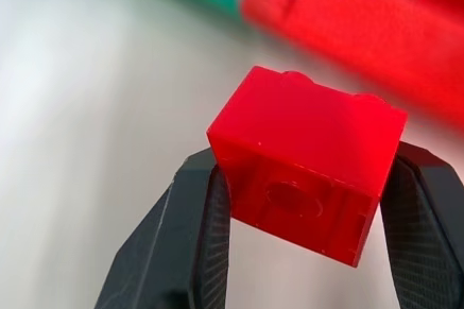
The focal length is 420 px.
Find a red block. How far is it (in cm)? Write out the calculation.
Pixel: (306, 164)
Edges: (209, 128), (383, 188)
Apparent size = sqrt((383 - 209)**2 + (188 - 128)**2) = 184 px
Physical size ~ 3.4 cm
Depth = focal length * physical size / apparent size = 420 * 3.4 / 184 = 7.8 cm
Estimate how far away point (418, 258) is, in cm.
7.1
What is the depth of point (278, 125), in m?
0.082
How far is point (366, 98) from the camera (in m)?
0.087
